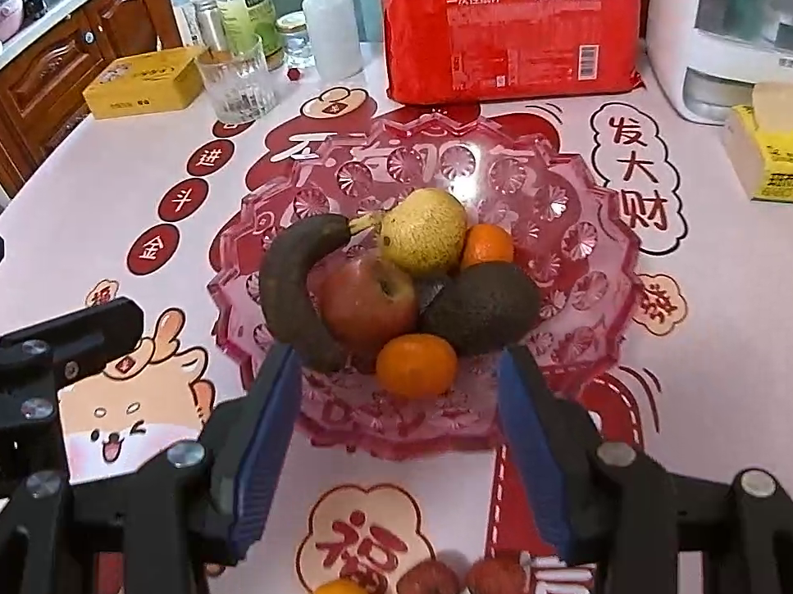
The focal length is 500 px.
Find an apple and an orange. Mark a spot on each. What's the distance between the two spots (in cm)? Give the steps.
Apple: at (366, 300), depth ≈ 30.1 cm
Orange: at (417, 366), depth ≈ 27.1 cm
Gap in the image plane ≈ 4.5 cm
Depth gap = 30.1 - 27.1 = 3.0 cm
Total distance = √(gap in the image plane² + depth gap²) = √(4.5² + 3.0²) = 5.4 cm
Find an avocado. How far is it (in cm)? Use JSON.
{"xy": [485, 311], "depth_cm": 29.4}
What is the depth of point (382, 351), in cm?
28.3
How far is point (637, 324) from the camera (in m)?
0.33
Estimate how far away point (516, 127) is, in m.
0.51
